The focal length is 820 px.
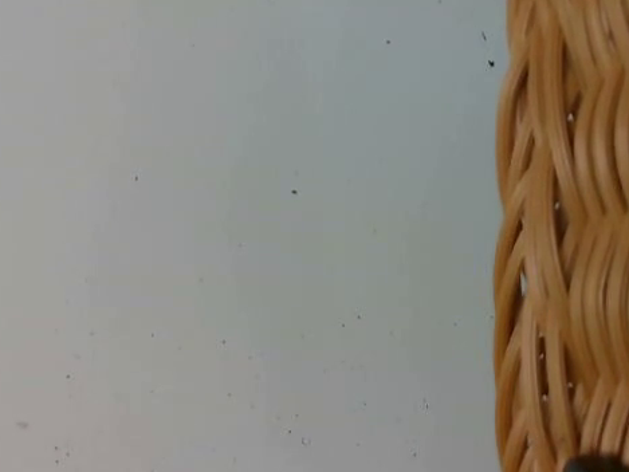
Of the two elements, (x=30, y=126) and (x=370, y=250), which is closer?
(x=30, y=126)

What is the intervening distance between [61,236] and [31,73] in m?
0.049

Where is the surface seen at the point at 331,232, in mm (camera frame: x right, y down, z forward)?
(6, -1, 280)

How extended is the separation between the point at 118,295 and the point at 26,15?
0.087 metres

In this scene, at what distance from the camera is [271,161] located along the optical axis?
275mm

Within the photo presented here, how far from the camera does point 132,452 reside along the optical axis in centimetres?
24.8

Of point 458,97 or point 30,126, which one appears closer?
point 30,126

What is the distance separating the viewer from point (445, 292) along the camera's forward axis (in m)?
0.291

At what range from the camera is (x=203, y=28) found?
27.3 cm

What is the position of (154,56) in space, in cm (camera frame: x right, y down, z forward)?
(-5.0, -5.6, 26.6)

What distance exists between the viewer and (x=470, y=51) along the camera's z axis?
0.306 meters

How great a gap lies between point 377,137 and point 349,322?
0.216 ft

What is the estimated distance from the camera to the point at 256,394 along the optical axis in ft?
0.866

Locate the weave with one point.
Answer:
[626, 211]

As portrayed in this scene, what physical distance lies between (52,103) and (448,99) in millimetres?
135

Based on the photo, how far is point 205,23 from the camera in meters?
0.273

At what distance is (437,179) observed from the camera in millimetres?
295
